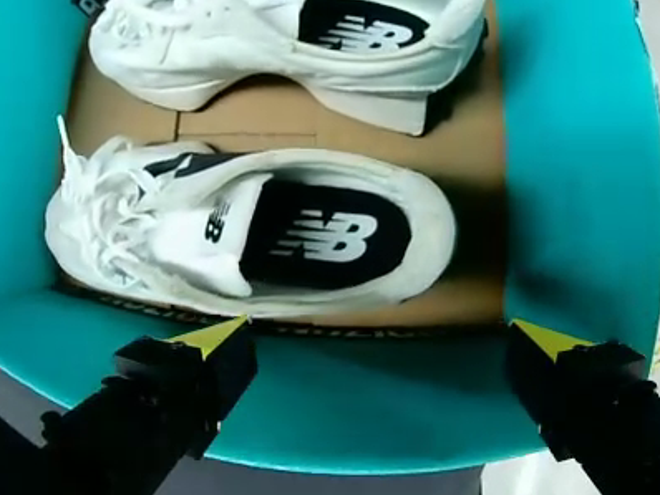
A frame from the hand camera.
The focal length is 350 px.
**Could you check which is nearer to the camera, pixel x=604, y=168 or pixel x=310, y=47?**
Pixel x=604, y=168

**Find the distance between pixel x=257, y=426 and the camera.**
12.0 centimetres

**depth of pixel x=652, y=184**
8.6 centimetres

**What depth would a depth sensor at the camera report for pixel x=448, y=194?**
23.2 centimetres

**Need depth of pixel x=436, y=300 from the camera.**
23.7 centimetres

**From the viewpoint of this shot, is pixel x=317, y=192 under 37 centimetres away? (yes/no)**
Yes

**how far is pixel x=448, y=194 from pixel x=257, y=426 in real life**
18.9 centimetres

